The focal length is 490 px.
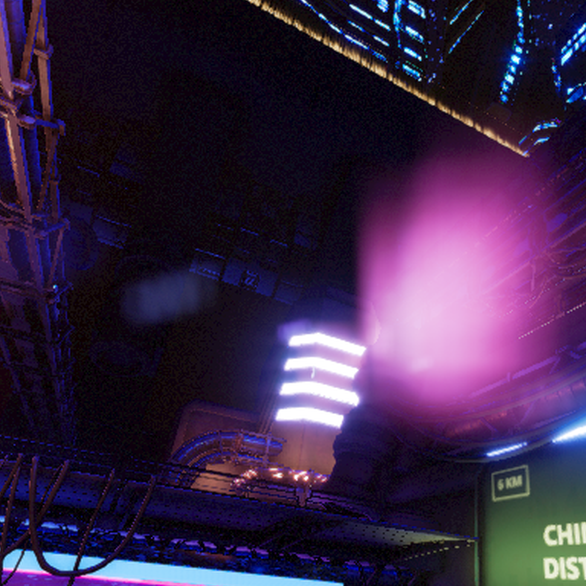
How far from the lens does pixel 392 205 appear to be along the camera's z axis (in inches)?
3156

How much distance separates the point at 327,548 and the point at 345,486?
152 inches

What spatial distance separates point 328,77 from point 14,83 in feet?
210

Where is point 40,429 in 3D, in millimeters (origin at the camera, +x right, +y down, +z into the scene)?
(-19718, 11166, 41410)

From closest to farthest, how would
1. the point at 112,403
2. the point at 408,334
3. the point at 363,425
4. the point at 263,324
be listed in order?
the point at 363,425 < the point at 408,334 < the point at 112,403 < the point at 263,324

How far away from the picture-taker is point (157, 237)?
60.7m

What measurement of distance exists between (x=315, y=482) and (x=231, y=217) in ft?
148

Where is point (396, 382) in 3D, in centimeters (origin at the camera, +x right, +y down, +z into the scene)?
(445, 383, 2007)

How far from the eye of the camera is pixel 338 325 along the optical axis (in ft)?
157

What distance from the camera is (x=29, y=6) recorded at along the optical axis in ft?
216

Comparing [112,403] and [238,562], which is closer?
[238,562]

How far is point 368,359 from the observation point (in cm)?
2159

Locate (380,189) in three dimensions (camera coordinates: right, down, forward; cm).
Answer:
(1373, -1523, 7485)

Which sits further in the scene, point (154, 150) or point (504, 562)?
point (154, 150)

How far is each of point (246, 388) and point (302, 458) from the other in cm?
3407

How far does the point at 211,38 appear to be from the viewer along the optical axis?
217 ft

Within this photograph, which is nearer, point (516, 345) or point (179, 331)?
point (516, 345)

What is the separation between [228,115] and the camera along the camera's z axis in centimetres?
6994

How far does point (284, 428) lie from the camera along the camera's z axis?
42721mm

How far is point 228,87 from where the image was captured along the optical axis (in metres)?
68.9

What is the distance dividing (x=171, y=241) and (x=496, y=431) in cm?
5171

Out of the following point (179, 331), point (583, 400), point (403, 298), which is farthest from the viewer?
point (179, 331)

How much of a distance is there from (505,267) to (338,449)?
1182 inches
